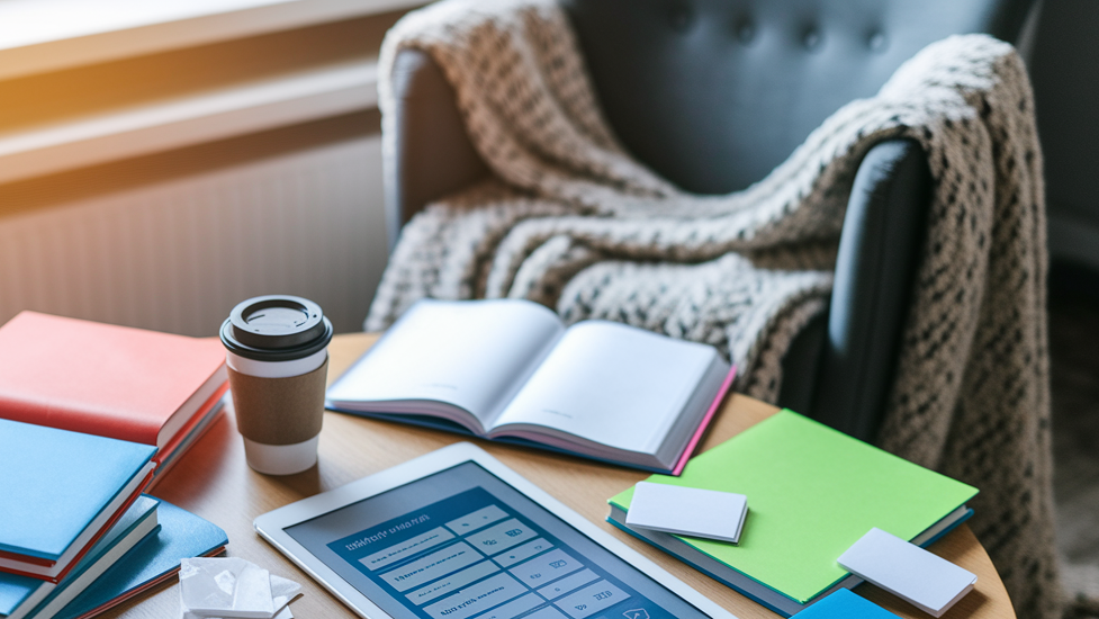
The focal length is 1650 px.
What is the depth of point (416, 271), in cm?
132.3
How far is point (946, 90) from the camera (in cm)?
113.8
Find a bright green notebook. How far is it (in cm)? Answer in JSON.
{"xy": [803, 508], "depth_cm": 86.7}
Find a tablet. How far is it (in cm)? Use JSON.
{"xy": [500, 586], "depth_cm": 81.9}
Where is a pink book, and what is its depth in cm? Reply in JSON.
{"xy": [89, 378], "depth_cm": 92.2}
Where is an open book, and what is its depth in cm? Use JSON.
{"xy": [540, 380], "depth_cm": 98.3}
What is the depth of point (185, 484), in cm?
90.0
